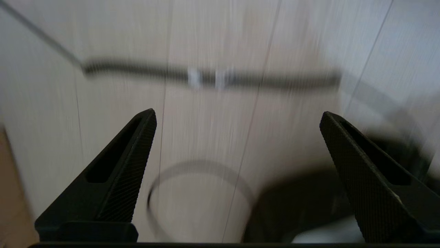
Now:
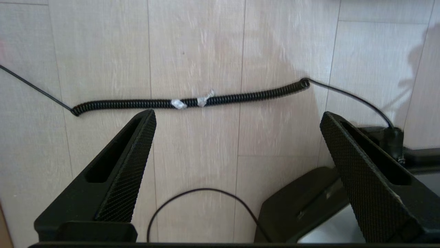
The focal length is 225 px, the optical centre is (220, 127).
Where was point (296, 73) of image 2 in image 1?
[326, 63]
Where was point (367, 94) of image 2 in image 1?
[398, 97]
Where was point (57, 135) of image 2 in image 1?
[67, 92]
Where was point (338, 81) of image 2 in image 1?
[370, 78]
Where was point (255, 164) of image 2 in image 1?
[263, 149]
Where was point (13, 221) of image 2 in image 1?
[26, 165]
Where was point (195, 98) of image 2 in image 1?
[213, 75]
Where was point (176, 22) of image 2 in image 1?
out of view
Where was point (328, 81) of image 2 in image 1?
[360, 76]
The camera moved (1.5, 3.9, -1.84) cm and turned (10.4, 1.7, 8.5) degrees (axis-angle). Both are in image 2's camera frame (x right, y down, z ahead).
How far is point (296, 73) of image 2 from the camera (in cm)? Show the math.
Same point in image 1: (326, 63)
Lens distortion: small
Corrected for the turn = (326, 63) rotated by (-10.4, -1.7, -8.5) degrees = (307, 92)
Shift in y = 92 - 73 = 19 px
Pixels from centre = 92 - 127 = -35 px
Depth = (focal length × move down - pixels from centre × move ahead) / shift = (225 × 3.9 - (-35) × (-1.84)) / 19 = (877.5 - 64.4) / 19 = 813.1 / 19 = 42.8 cm
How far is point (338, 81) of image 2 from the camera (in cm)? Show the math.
Same point in image 1: (370, 78)
Lens distortion: small
Corrected for the turn = (370, 78) rotated by (-10.4, -1.7, -8.5) degrees = (351, 100)
Shift in y = 100 - 81 = 19 px
Pixels from centre = 100 - 127 = -27 px
Depth = (focal length × move down - pixels from centre × move ahead) / shift = (225 × 3.9 - (-27) × (-1.84)) / 19 = (877.5 - 49.68) / 19 = 827.82 / 19 = 43.6 cm
